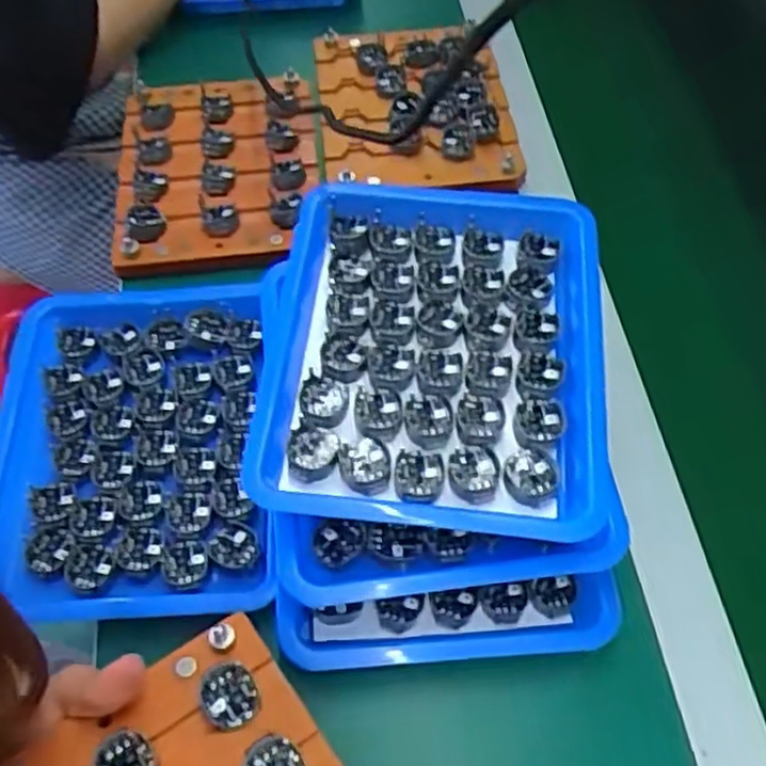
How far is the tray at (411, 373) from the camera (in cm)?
44.0
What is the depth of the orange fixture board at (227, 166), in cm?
60.1
